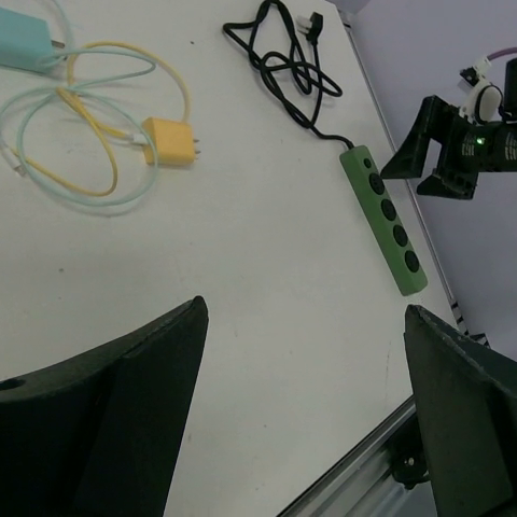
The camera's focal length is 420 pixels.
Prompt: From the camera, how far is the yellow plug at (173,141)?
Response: 16.7 in

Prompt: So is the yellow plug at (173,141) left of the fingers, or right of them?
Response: left

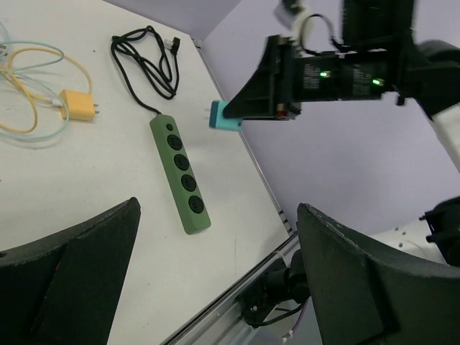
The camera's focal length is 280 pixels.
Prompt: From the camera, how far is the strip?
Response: 21.4 in

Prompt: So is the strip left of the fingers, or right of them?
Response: left

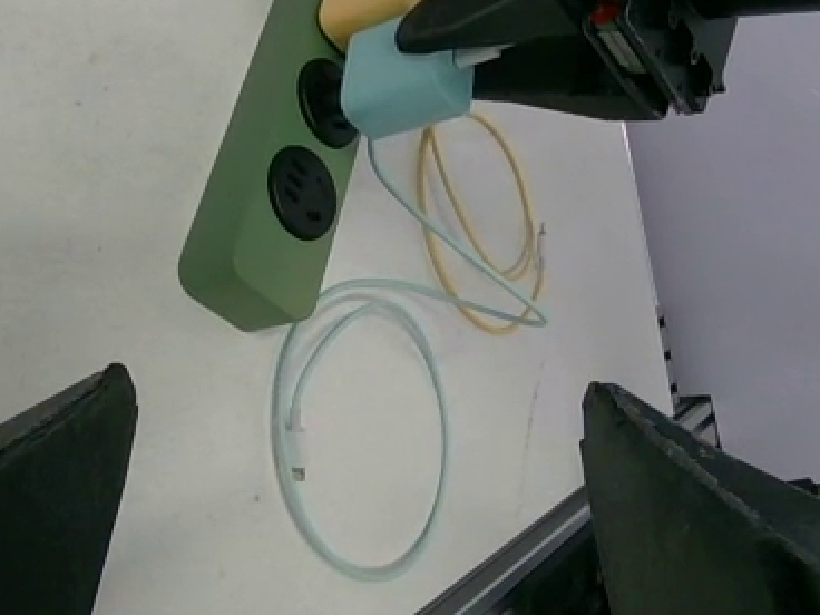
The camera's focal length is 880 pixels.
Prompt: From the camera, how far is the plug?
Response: 12.4 in

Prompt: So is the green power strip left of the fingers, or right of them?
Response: left

